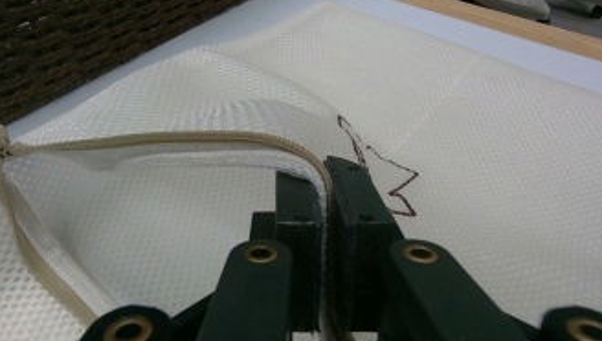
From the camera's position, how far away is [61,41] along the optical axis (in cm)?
25.2

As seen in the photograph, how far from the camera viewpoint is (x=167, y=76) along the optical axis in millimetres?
242

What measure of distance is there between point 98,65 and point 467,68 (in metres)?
0.269

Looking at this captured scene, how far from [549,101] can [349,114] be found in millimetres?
137

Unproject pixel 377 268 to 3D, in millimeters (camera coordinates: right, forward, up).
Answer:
(15, 78, -19)

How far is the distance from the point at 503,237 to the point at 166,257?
0.528 ft

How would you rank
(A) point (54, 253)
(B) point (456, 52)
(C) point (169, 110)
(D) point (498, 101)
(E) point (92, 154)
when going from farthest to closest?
(B) point (456, 52) → (D) point (498, 101) → (C) point (169, 110) → (E) point (92, 154) → (A) point (54, 253)

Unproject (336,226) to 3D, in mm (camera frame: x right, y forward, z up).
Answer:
(8, 87, -12)

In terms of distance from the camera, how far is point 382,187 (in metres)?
0.217

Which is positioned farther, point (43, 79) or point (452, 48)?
point (452, 48)

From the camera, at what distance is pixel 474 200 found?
21.2cm

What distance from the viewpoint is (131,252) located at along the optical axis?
183 mm

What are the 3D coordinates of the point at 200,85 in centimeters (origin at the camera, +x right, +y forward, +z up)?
(-6.1, 24.1, 5.2)

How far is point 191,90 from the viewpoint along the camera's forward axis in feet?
0.786

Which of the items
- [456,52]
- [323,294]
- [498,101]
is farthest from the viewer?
[456,52]

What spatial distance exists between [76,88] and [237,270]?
0.883 feet

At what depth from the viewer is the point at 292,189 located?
0.308ft

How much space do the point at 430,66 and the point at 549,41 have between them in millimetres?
134

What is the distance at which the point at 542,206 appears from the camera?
21.1 centimetres

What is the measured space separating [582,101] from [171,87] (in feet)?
0.887

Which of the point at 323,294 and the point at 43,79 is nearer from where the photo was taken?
the point at 323,294

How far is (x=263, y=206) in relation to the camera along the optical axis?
204 millimetres

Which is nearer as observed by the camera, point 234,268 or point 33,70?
point 234,268
